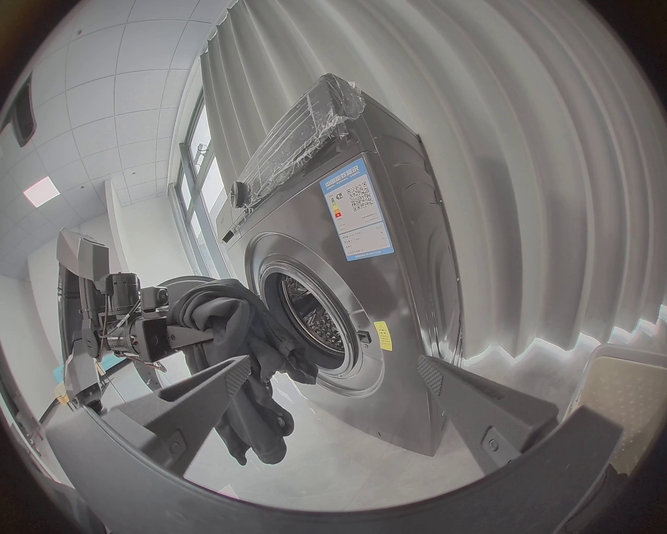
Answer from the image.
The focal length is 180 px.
sensor-to-pixel column 497, row 286 distance (centimeters): 49
farther from viewpoint pixel column 296, row 256 vs pixel column 490, row 229: pixel column 490, row 229
true distance pixel column 223, row 143 to pixel column 239, row 400 (centimeters): 148
greater camera distance (pixel column 252, row 107, pixel column 373, row 165): pixel column 252, row 107
